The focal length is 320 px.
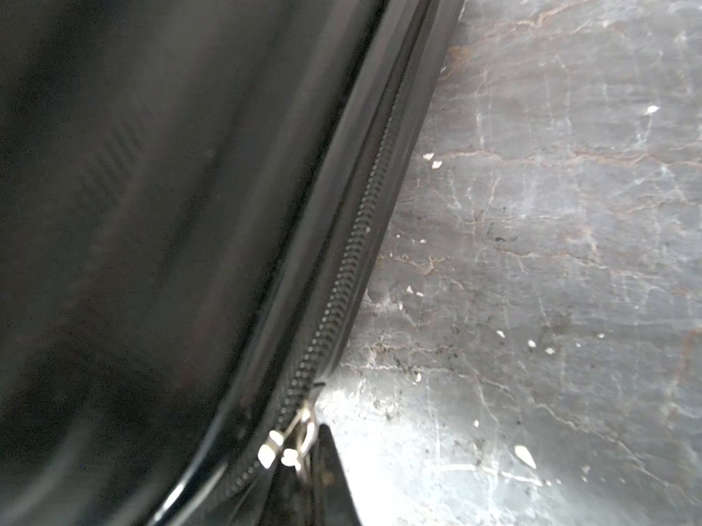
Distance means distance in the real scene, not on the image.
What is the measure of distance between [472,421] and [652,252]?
112 mm

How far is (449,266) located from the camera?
0.594 ft

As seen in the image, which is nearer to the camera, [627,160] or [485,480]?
[485,480]

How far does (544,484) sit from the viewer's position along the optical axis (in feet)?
0.492

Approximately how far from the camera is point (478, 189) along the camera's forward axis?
189 millimetres

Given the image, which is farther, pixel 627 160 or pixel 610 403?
pixel 627 160

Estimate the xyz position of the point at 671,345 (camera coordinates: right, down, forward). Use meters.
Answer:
(0.137, 0.033, 0.155)

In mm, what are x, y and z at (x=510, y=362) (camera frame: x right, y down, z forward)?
(75, 45, 164)

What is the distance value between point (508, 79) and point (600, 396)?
167 millimetres

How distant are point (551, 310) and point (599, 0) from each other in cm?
18.0

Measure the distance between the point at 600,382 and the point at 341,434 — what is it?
0.121 metres

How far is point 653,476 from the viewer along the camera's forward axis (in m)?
0.145

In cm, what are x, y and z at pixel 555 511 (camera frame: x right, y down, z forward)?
(8.5, 9.7, 14.7)

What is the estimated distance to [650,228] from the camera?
169 mm

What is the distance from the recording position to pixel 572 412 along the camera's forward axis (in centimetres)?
15.5

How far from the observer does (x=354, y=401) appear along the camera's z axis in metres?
0.172

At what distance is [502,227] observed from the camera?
0.181 meters

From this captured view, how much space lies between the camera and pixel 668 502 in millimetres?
143

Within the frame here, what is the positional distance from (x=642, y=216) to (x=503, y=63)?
11.1 cm

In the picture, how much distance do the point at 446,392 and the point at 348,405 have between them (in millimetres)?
50

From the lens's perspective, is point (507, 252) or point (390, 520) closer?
point (390, 520)
